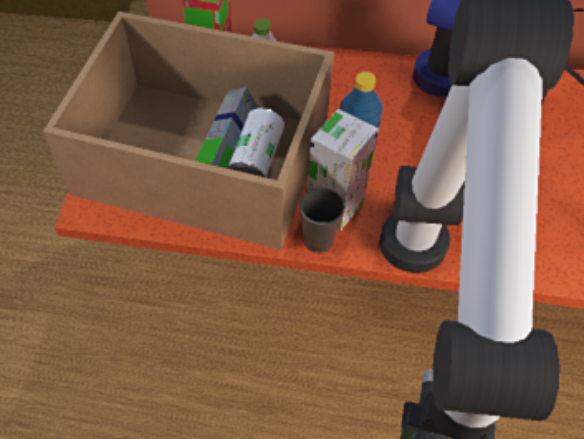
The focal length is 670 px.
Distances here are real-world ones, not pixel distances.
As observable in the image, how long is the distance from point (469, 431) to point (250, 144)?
605 mm

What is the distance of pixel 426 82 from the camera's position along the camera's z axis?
1328 millimetres

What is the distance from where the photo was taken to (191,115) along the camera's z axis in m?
1.305

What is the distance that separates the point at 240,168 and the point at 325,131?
16.4 centimetres

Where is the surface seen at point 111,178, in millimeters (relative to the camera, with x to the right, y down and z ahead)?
(-302, -70, 1107)

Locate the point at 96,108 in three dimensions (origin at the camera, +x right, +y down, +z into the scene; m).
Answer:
(-0.352, -0.200, 1.194)

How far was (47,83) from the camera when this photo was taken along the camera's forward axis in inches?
96.29

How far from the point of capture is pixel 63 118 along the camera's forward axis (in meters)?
1.085

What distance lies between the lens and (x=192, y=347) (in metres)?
1.867

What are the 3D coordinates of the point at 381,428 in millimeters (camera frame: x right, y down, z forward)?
(231, 542, 1756)

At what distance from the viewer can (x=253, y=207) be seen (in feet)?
3.476

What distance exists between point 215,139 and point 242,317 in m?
0.882

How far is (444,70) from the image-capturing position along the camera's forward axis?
1317 millimetres

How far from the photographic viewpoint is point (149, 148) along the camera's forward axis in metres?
1.255

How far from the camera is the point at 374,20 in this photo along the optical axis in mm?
1538
